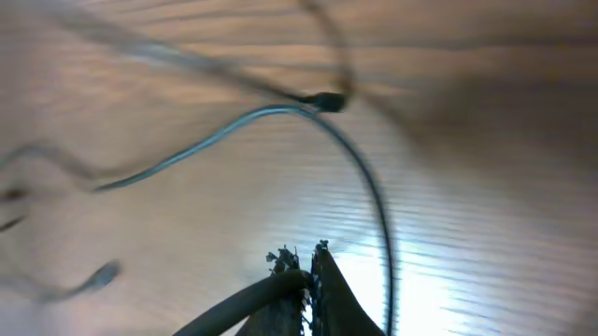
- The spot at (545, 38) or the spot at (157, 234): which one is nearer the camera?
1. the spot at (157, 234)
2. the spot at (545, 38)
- 2
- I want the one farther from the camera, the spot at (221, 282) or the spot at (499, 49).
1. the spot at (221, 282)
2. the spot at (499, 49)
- 1
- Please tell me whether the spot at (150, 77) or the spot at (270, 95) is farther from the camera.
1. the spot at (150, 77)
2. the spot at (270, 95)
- 1
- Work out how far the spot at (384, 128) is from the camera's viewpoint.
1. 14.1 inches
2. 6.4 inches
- 2
